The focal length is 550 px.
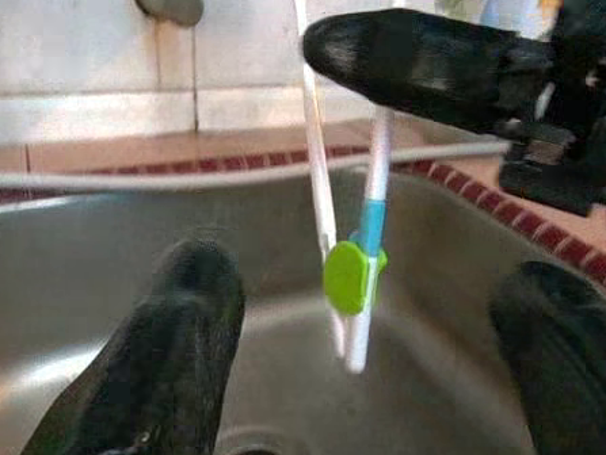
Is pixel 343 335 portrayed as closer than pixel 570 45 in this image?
No

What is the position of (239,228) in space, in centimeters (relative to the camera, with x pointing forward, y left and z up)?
(43.4, 5.0, -0.1)

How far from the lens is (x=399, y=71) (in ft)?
0.54

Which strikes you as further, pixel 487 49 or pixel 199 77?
pixel 199 77

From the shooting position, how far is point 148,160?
415 millimetres

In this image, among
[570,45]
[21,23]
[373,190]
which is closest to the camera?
[570,45]

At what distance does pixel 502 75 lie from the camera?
15.1cm

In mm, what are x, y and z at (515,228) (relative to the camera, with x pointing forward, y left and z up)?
(380, -151, 0)

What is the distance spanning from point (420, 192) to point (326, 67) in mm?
291

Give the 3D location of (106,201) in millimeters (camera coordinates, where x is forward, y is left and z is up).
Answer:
(379, 134, 18)

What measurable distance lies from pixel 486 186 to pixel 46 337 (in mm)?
347

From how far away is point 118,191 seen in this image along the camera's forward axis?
382 mm

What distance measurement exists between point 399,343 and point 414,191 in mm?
133

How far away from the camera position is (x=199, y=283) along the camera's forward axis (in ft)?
0.28

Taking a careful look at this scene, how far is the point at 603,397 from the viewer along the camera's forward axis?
0.07m

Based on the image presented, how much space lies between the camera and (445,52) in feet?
0.52

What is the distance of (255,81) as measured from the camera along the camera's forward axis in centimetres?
48.4

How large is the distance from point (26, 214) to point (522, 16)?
1.439ft

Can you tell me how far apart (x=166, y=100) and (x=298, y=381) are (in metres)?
0.25

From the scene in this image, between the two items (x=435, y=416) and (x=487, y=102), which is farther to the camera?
(x=435, y=416)

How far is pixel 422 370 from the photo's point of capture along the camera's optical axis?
1.467ft

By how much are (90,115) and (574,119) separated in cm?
38.1

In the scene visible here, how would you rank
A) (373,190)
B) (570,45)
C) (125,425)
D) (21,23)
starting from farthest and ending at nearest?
(21,23) > (373,190) > (570,45) > (125,425)
